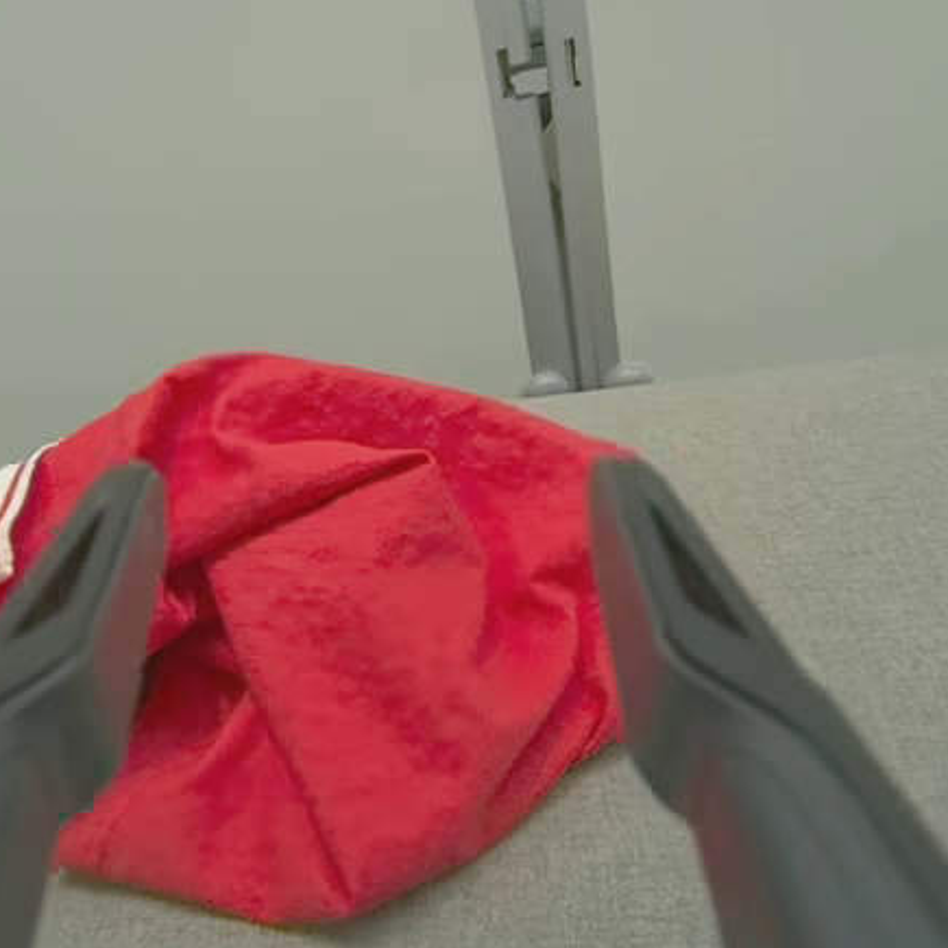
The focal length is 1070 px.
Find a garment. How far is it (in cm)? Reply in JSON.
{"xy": [371, 709], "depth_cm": 28.9}
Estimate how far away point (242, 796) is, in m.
0.297
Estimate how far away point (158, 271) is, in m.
0.930
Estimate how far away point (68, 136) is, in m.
0.893
